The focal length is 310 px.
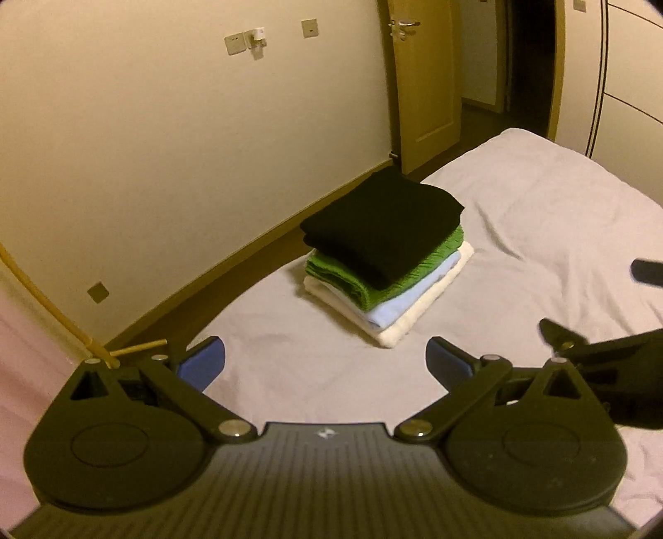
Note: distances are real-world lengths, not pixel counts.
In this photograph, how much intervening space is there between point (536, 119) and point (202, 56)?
3.129 meters

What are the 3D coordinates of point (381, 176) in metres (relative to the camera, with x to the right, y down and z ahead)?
(0.114, -0.184, 0.616)

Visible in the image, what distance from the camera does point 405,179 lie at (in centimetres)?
60.2

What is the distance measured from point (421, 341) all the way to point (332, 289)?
7.46 inches

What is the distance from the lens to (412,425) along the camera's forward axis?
0.203 ft

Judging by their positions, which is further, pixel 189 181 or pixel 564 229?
pixel 189 181

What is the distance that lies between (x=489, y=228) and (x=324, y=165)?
117.2cm

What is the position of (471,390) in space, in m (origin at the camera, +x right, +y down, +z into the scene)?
(0.040, 0.035, 0.074)

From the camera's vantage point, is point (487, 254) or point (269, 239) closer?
point (487, 254)

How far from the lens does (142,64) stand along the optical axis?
0.815 metres

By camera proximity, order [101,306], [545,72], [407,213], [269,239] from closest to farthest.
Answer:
[407,213] < [101,306] < [269,239] < [545,72]

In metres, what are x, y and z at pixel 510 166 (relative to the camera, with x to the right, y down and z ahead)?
(0.611, -0.327, 0.858)

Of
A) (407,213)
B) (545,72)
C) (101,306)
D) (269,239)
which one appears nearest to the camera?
(407,213)

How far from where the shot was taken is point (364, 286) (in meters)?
0.489

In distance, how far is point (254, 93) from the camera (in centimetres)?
119.4

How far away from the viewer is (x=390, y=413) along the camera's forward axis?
441 mm

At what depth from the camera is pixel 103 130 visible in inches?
33.32

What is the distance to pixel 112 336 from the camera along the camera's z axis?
1264mm

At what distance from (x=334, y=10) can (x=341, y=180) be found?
1.007m

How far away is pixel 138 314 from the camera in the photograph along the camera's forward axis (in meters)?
1.326

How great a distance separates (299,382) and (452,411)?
46.2 centimetres

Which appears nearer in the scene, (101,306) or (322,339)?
(322,339)

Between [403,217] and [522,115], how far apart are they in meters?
3.178
